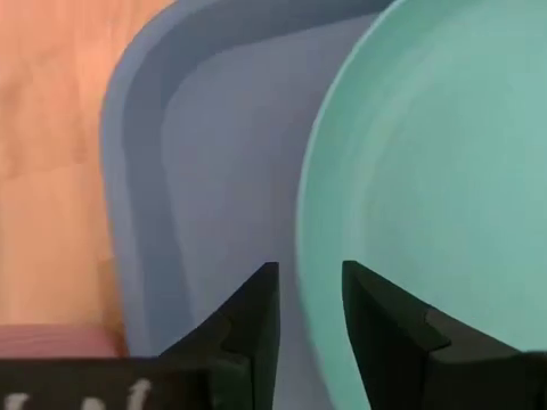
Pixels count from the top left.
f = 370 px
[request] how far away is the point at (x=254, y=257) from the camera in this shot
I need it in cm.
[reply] 13.7
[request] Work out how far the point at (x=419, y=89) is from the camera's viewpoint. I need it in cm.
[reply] 13.4
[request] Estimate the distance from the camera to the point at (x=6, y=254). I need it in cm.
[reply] 15.0
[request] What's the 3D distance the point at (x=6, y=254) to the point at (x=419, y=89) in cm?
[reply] 17.5
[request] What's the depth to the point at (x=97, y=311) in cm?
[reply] 14.3
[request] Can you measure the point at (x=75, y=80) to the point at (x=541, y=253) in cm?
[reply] 19.5
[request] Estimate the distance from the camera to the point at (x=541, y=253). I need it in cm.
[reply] 12.8
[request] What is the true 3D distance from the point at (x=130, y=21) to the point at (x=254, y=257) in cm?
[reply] 11.7
